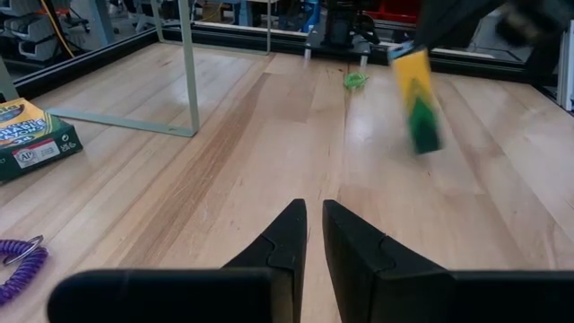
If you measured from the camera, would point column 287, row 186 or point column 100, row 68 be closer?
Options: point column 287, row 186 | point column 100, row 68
point column 287, row 186
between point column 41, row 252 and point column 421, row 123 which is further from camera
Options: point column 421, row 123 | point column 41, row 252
point column 421, row 123
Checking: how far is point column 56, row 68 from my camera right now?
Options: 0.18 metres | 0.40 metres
0.40 metres
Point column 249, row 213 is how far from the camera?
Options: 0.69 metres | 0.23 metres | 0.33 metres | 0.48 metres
0.23 metres
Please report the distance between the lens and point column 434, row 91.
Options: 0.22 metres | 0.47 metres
0.47 metres
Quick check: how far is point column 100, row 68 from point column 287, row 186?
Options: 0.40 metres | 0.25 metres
0.40 metres
